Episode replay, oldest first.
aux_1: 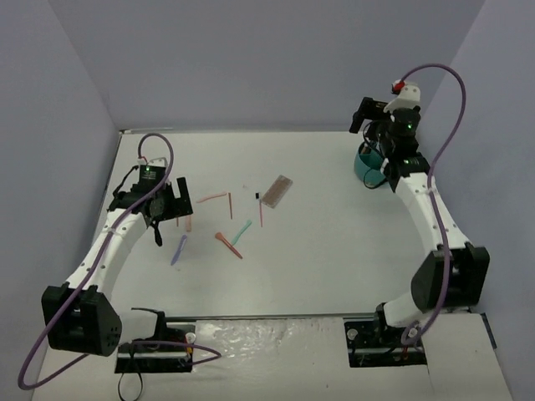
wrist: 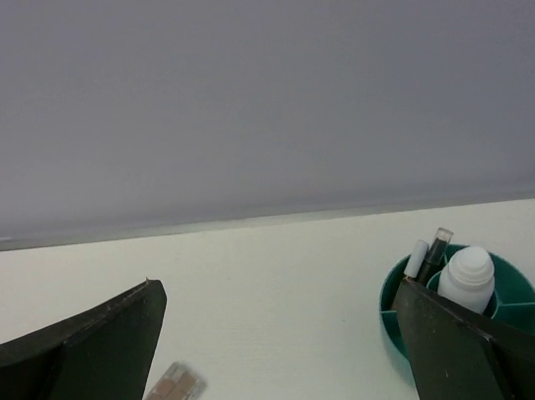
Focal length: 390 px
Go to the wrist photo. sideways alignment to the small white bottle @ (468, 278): Right by 0.151 m.
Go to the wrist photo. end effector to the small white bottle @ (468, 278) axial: 0.095 m.
